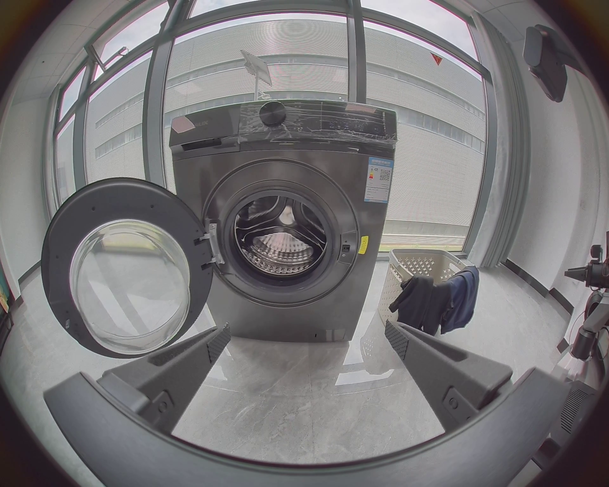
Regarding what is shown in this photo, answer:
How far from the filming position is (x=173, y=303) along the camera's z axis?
11.88 inches

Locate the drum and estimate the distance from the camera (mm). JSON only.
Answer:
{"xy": [279, 238], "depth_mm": 744}

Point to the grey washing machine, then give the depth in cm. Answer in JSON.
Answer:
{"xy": [285, 216], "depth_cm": 69.9}

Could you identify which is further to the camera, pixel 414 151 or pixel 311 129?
pixel 414 151

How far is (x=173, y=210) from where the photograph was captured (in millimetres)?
315

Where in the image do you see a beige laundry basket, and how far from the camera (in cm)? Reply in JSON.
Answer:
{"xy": [421, 262], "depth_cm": 75.3}

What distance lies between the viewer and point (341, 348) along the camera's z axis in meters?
0.628

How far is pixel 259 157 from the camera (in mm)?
353

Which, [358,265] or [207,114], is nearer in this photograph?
[207,114]

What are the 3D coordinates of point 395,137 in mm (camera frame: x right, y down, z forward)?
(217, -251, 319)

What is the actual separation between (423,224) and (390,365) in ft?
4.091

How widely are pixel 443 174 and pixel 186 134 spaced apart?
5.585 ft

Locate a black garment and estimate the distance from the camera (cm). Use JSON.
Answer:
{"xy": [419, 301], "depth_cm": 49.4}

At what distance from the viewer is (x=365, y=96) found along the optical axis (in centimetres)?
74.9

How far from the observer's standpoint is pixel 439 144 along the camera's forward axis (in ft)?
3.203

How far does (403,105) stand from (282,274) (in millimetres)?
1416

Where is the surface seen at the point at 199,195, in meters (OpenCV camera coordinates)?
(-0.286, -0.130, 0.392)

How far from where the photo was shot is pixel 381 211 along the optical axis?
15.91 inches

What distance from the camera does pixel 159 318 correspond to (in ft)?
0.930

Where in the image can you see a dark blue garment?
[463,299]

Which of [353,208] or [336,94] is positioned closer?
[353,208]

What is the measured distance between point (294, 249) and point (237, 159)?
48.4 cm
